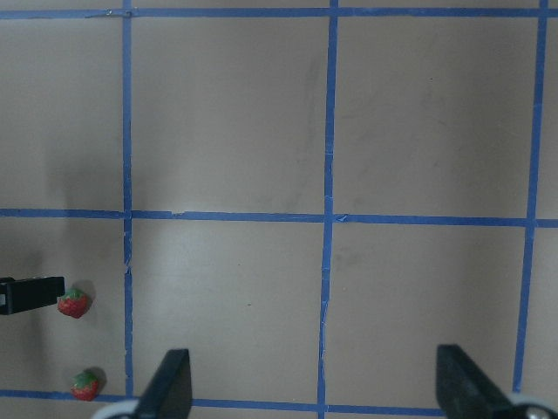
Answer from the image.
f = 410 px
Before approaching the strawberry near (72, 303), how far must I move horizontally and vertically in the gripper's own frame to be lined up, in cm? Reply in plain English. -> To center the strawberry near (72, 303) on the tool axis, the gripper moves 26.0 cm to the left and 8.4 cm down.
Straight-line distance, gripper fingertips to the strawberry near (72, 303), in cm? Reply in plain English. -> The separation between the fingertips and the strawberry near (72, 303) measures 40.9 cm.
